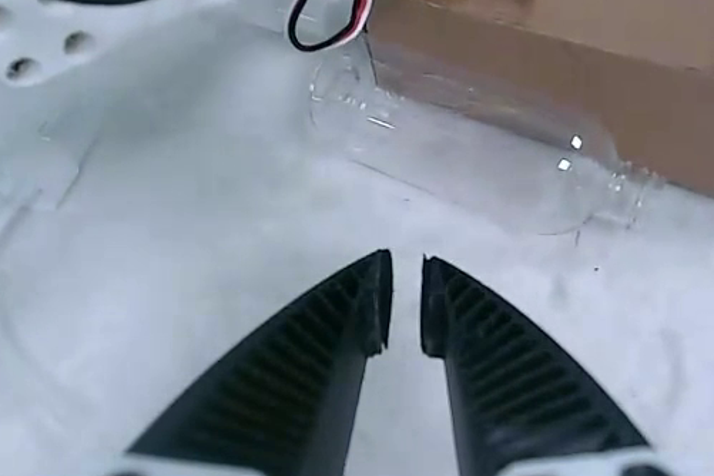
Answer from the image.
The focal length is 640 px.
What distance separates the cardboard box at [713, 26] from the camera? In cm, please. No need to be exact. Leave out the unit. 26
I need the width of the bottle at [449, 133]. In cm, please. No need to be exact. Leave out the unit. 4
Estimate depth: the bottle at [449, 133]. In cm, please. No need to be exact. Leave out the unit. 23
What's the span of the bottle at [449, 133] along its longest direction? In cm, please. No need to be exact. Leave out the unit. 13
